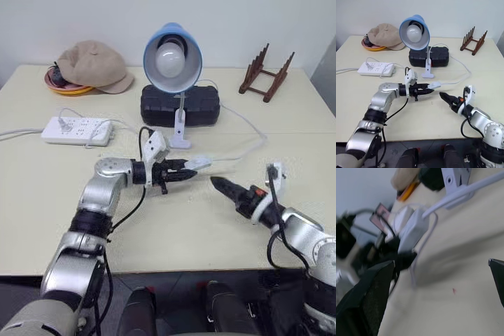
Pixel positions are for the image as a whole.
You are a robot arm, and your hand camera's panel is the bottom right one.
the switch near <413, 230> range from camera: 6 in.
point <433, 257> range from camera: 10 in.
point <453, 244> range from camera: 9 in.
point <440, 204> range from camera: 6 in.
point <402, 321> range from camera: 10 in.
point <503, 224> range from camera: 6 in.
